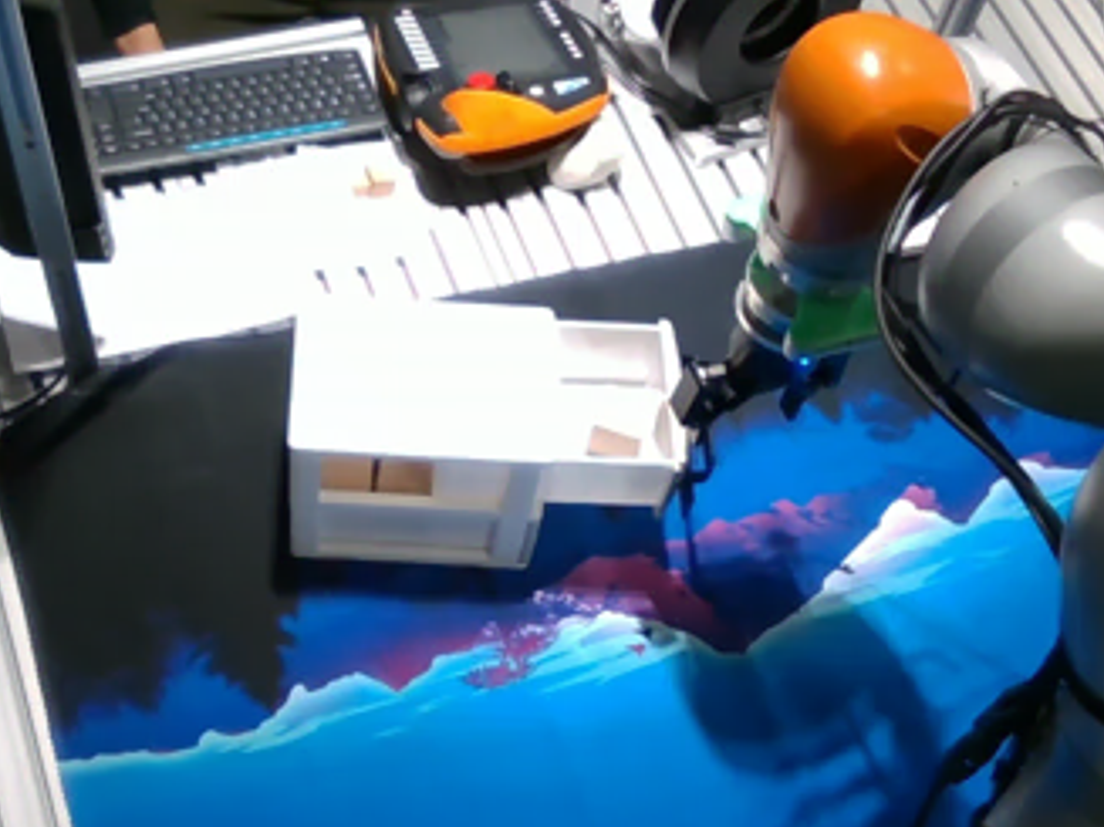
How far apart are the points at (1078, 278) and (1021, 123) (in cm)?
21.4
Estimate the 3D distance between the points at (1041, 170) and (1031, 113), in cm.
14.1
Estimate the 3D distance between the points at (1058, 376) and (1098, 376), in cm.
2.1
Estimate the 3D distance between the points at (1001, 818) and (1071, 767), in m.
0.08
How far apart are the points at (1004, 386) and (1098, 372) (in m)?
0.06
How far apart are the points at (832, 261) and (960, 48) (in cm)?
15.8
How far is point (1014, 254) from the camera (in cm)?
84.3
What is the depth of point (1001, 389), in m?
0.88
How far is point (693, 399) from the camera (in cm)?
125.0
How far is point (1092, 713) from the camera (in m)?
0.85
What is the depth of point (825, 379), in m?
1.31
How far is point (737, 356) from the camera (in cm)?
122.8
